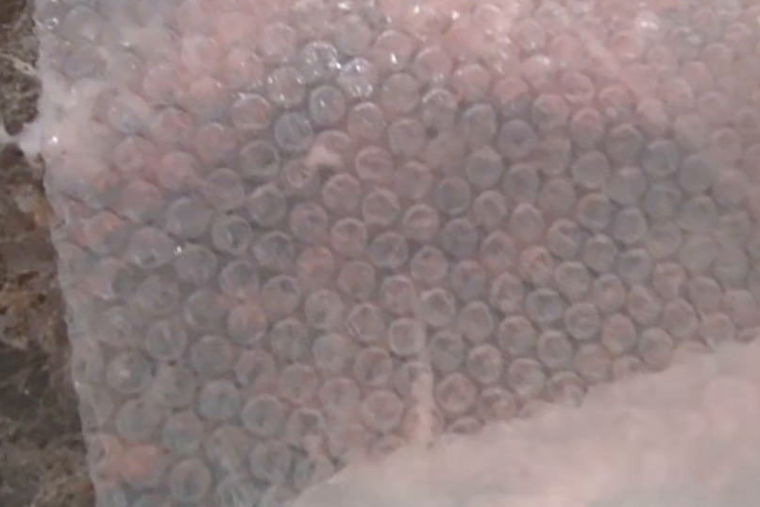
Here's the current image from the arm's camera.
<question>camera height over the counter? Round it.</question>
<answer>The camera is at 16 cm.</answer>
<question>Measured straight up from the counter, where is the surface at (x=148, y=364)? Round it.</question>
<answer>It's 0 cm up.</answer>
